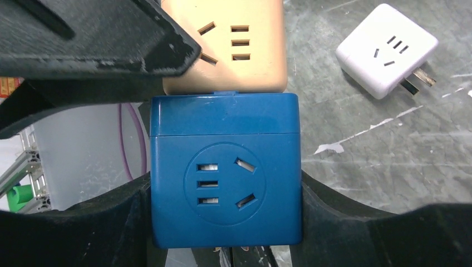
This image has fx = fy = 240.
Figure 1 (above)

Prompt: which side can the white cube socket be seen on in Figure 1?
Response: right

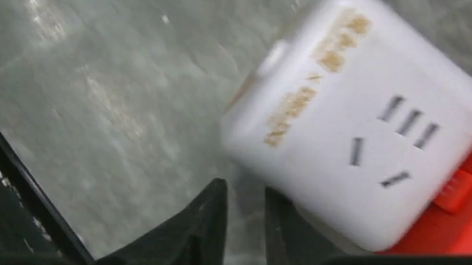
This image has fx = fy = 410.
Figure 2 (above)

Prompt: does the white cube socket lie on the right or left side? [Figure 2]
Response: right

